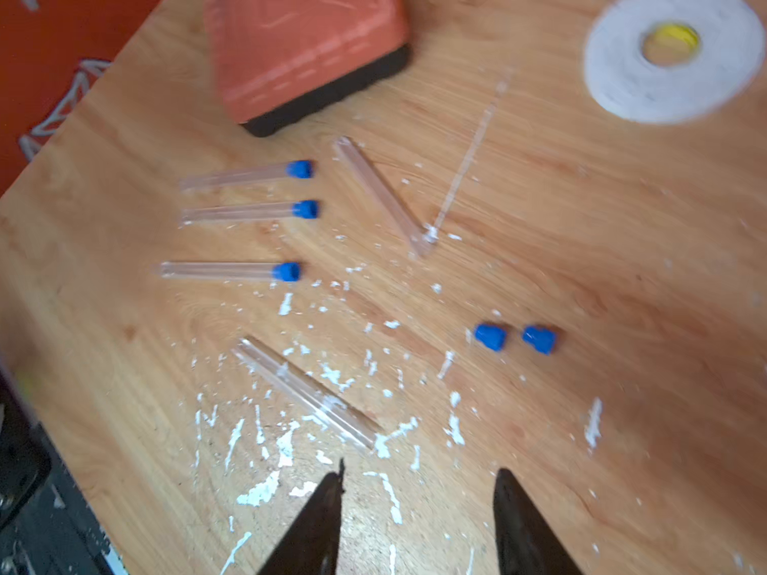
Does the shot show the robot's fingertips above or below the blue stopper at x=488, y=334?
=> below
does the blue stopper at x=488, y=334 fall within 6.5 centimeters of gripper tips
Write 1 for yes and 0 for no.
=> 0
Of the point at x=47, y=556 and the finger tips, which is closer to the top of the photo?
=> the finger tips
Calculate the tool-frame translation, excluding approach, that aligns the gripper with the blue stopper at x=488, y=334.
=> right 4.7 centimeters / down 4.2 centimeters
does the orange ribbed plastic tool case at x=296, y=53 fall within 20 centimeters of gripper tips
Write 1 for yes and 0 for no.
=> 0
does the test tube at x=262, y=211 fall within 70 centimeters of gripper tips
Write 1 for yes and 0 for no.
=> 1
